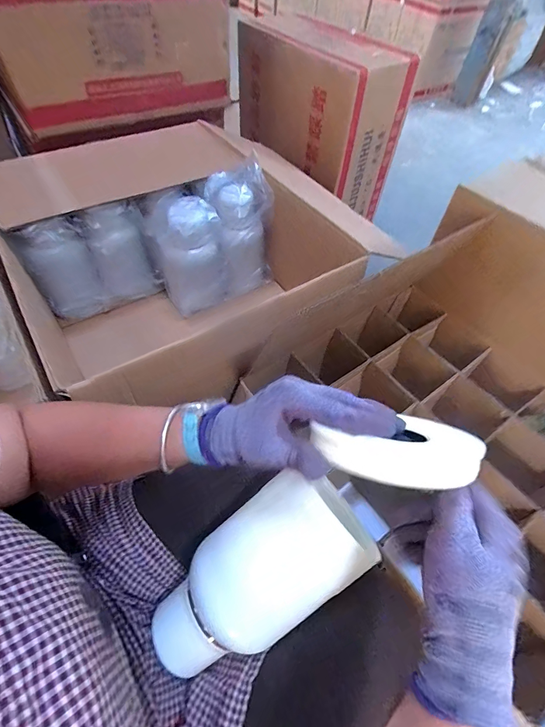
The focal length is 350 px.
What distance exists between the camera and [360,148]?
41.34 inches

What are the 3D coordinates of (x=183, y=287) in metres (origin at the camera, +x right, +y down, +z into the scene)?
(-0.202, -0.171, 0.804)

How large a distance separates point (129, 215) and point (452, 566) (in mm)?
801

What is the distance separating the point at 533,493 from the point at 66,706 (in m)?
0.70

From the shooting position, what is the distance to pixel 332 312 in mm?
637

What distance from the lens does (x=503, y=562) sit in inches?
9.04

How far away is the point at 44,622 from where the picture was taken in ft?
0.64

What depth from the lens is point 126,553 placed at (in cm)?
39.8

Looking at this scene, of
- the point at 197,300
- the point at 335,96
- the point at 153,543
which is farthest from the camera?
the point at 335,96

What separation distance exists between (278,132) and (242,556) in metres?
1.42

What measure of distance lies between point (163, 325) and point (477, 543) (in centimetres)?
80.4

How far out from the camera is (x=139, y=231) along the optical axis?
2.612 ft

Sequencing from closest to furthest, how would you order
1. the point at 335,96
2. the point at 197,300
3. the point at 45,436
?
the point at 45,436 < the point at 197,300 < the point at 335,96

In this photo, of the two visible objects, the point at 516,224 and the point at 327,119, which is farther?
the point at 327,119

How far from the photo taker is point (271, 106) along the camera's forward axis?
1.23 meters

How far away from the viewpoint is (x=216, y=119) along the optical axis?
1070 millimetres

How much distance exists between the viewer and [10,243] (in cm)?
66.5

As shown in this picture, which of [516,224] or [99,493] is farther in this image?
[516,224]

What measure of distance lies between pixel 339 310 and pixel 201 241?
1.094 feet

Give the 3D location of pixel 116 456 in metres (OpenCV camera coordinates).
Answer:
(-0.148, 0.088, 0.333)

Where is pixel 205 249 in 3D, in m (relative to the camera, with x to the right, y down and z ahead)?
(-0.146, -0.247, 0.771)

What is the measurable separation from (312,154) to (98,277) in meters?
0.76
